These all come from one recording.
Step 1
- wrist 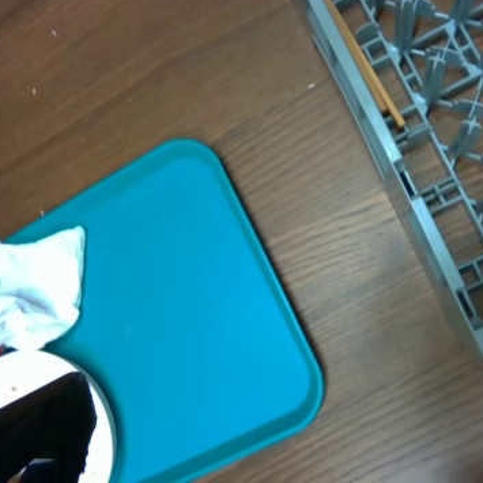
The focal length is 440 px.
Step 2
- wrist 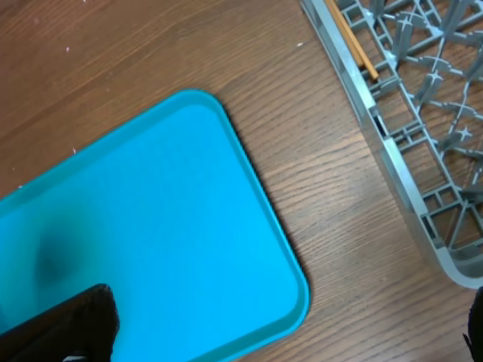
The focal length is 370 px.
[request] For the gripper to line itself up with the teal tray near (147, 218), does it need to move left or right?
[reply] Left
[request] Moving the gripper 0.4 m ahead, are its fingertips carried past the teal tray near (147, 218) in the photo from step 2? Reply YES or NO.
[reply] YES
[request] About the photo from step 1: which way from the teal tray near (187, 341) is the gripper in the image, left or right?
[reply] Right
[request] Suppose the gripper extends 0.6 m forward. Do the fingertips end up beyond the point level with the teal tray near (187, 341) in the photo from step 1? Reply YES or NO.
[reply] YES
